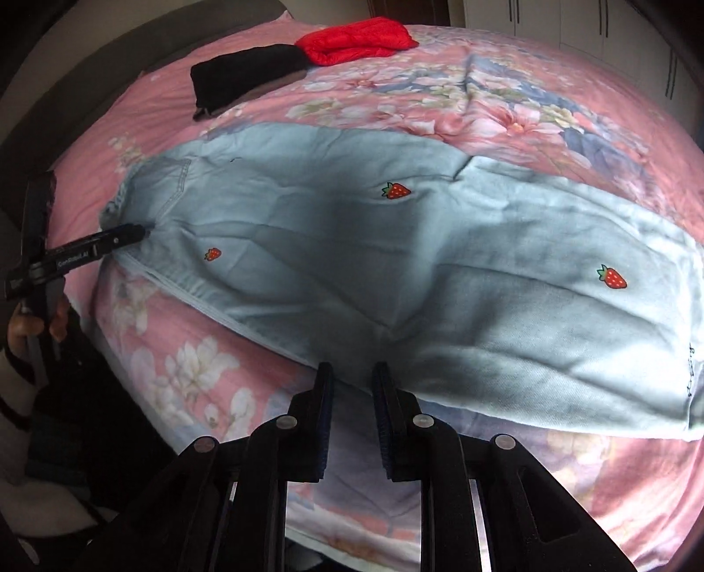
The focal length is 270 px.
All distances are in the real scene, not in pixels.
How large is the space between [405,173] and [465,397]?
14.8 cm

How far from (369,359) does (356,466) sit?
48 mm

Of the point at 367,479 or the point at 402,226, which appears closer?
the point at 367,479

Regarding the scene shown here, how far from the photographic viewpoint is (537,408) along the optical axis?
0.089 meters

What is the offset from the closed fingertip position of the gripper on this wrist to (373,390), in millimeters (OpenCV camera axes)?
(8, -1, -24)

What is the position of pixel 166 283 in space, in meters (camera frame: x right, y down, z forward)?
(-0.139, -0.014, 0.169)

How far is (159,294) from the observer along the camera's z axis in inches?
6.98

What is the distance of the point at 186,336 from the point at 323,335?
0.303 feet

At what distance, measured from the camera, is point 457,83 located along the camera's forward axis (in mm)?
269

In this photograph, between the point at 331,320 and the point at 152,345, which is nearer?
the point at 331,320

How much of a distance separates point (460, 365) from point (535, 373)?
1.42 inches

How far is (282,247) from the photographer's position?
16.9 cm

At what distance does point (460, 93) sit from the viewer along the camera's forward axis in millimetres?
249

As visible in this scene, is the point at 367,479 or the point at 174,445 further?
the point at 174,445

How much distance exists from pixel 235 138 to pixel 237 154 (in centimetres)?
2.3

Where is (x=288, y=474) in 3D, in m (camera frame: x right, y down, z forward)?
(-0.019, 0.051, 0.067)

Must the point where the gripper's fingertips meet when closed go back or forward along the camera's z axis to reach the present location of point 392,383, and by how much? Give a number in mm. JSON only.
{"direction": "back", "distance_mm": 31}

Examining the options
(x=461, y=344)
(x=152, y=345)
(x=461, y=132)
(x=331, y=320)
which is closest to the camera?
(x=461, y=344)

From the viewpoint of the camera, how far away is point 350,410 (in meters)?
0.109

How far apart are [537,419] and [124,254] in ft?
1.189

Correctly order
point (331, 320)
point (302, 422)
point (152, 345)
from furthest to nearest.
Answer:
1. point (152, 345)
2. point (331, 320)
3. point (302, 422)

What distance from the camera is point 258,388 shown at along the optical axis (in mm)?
121

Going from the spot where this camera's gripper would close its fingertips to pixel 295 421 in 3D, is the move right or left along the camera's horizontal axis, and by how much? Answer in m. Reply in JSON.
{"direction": "left", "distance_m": 0.019}

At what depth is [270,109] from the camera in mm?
326

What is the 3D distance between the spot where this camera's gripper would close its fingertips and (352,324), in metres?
0.026

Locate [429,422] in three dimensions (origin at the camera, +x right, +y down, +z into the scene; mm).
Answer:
(24, 37, 77)

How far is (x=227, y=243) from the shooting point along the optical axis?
0.604 ft
